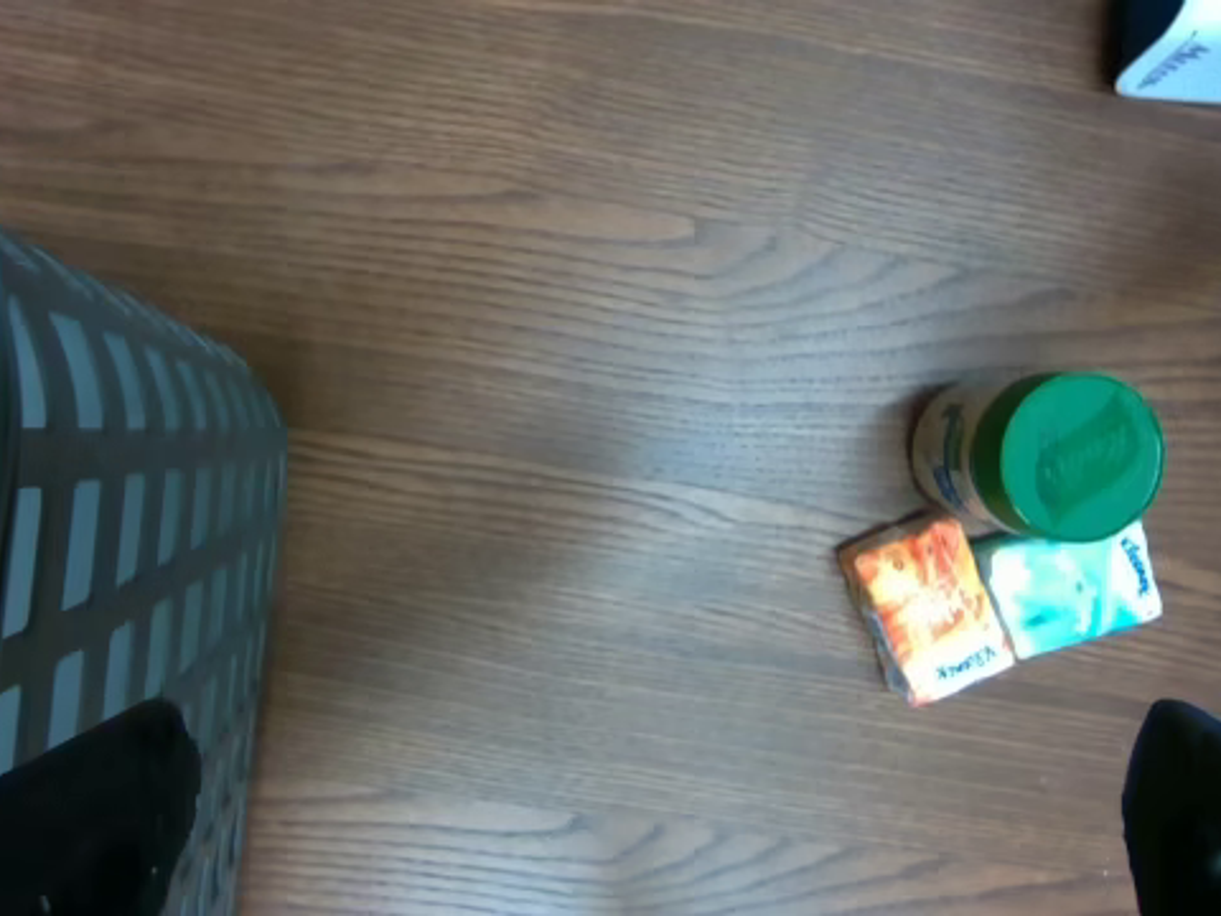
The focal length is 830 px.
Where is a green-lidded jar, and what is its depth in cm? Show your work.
Location: (1039, 446)
Opposite edges: (911, 456), (1163, 456)
Apparent size = 1163 - 911 = 252 px
Real size ≈ 9.8 cm
Depth = focal length × real size / apparent size = 830 × 9.8 / 252 = 32.3 cm
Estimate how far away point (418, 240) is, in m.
0.375
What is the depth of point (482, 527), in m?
0.383
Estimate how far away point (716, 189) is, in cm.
38.1
